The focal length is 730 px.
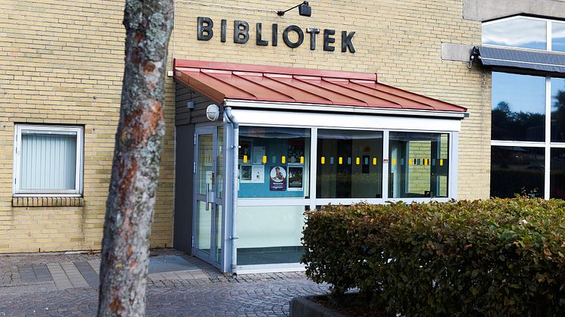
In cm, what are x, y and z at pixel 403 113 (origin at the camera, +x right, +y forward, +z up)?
(193, 1170, 73)

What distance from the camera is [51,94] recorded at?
12.3m

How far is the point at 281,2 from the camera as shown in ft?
44.6

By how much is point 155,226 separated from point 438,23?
699 centimetres

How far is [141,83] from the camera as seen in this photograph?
4082 millimetres

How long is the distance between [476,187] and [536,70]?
113 inches

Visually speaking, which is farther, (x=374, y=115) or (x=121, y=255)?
(x=374, y=115)

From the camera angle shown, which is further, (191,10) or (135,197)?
(191,10)

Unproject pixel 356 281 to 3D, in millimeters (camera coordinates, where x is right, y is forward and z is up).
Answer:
(685, 6801, -1138)

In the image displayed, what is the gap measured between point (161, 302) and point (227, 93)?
3284 mm

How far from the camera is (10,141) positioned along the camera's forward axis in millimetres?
12062

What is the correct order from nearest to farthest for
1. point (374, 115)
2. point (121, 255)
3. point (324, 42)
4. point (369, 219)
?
point (121, 255) → point (369, 219) → point (374, 115) → point (324, 42)

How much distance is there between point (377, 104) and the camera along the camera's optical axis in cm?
1162

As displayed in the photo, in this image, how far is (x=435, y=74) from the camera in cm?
1484

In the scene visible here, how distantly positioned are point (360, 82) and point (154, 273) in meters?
5.75

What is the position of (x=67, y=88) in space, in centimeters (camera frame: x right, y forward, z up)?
(-363, 1238, 118)

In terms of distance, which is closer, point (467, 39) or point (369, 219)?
point (369, 219)

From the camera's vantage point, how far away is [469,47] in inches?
595

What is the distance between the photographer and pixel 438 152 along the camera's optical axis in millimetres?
12203

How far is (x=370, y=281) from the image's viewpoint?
6512 millimetres

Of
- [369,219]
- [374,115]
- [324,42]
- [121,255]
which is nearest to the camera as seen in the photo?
[121,255]

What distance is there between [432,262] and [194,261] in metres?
6.55

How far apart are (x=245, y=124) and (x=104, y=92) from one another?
10.8ft
